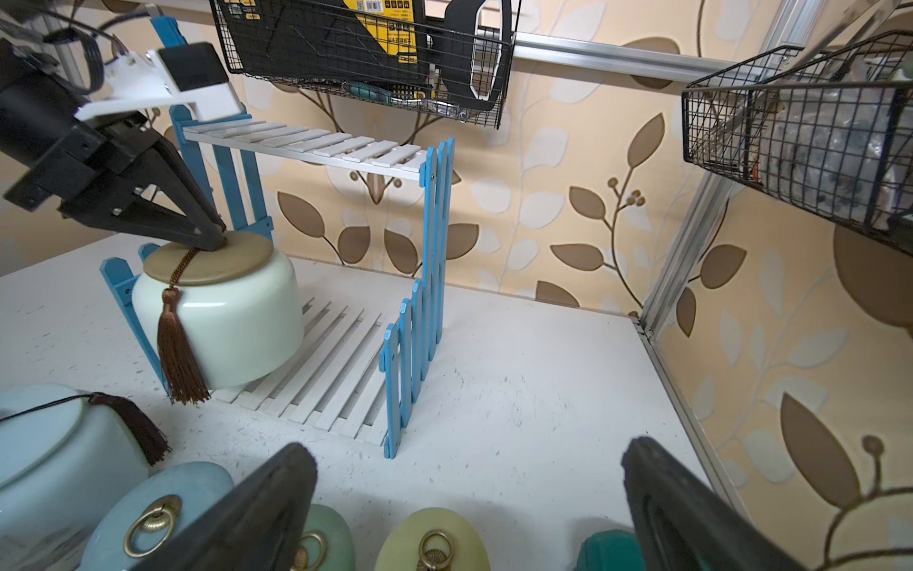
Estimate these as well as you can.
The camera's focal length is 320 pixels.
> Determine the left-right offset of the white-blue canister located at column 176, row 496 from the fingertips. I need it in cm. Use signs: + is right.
-21.3
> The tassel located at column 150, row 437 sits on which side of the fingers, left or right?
left
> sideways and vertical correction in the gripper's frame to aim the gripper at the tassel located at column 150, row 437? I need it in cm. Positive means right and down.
(-31.0, 18.2)
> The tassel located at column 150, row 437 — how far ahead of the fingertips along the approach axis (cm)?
15.1
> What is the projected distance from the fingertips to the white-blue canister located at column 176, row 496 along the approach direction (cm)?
7.9
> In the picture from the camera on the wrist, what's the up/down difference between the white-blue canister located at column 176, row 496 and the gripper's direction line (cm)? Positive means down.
15.0
